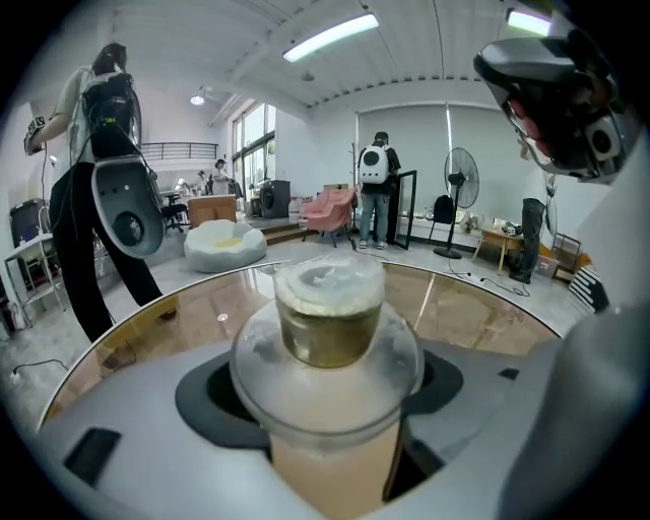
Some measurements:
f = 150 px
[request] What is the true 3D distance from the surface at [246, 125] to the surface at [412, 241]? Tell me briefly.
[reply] Close to 23.1 feet.
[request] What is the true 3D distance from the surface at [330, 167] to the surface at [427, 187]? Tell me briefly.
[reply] Close to 6.7 feet.
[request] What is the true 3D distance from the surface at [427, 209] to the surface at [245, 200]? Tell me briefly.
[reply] Close to 21.1 feet.
